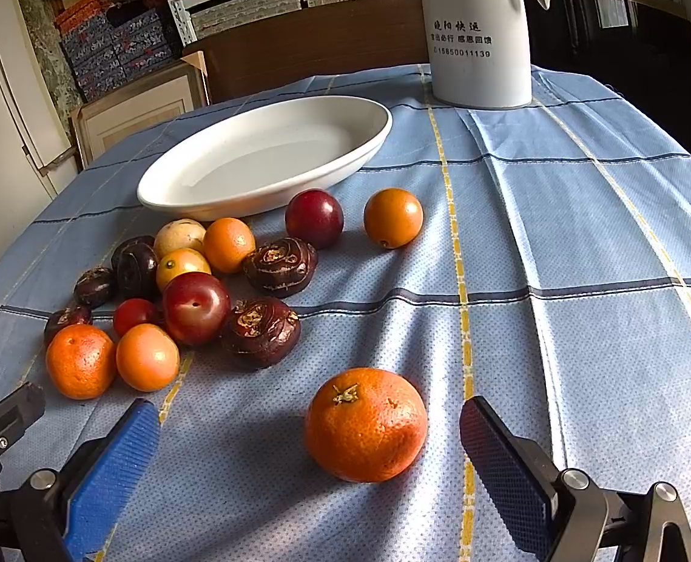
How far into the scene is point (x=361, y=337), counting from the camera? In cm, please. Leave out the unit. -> 19
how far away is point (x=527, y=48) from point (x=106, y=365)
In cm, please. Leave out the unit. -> 54
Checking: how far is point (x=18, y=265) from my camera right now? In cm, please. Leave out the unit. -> 35
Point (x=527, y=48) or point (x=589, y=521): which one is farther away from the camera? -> point (x=527, y=48)
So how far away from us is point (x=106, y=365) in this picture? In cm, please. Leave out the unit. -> 18
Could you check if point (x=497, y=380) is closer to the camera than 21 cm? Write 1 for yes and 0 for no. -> 1
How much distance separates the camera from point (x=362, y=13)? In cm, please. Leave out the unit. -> 98
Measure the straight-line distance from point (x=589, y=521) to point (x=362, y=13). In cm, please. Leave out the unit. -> 131
